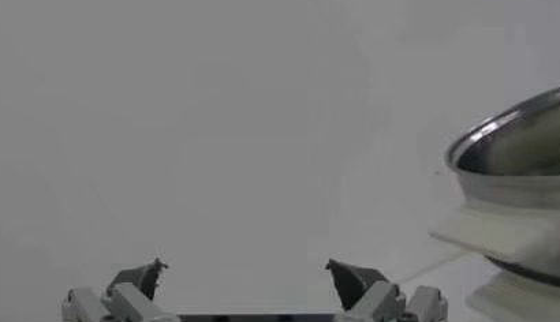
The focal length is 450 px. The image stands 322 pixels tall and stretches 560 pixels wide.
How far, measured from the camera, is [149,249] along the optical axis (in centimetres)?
60.8

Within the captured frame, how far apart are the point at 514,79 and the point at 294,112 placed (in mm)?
324

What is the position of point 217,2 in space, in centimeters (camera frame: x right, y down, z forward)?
(-8.3, -20.9, 58.9)

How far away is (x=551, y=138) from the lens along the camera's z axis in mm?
451

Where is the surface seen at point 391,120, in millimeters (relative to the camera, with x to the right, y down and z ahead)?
(154, -57, 661)

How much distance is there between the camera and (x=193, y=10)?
1.911 feet

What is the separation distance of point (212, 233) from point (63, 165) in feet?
0.732

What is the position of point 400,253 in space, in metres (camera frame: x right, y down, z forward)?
(0.176, 0.137, 0.693)

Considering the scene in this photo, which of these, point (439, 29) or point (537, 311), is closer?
point (537, 311)

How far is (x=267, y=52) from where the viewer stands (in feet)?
2.004

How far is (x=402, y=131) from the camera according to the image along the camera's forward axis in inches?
26.25

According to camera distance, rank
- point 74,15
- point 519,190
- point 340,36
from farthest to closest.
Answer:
1. point 340,36
2. point 74,15
3. point 519,190

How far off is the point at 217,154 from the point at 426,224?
1.071 feet

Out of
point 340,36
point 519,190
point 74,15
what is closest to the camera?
point 519,190

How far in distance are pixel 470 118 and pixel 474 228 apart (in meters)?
0.427

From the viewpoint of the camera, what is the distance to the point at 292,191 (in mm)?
644

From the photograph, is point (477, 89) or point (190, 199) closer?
point (190, 199)

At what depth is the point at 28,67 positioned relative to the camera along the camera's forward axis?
54.3 centimetres

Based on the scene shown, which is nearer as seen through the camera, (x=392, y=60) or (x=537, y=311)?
(x=537, y=311)

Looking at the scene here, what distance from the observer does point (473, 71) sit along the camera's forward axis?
67.6cm

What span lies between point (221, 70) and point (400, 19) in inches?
10.11

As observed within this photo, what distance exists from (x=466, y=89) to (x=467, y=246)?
43.8 cm

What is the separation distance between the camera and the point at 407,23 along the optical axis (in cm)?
64.8
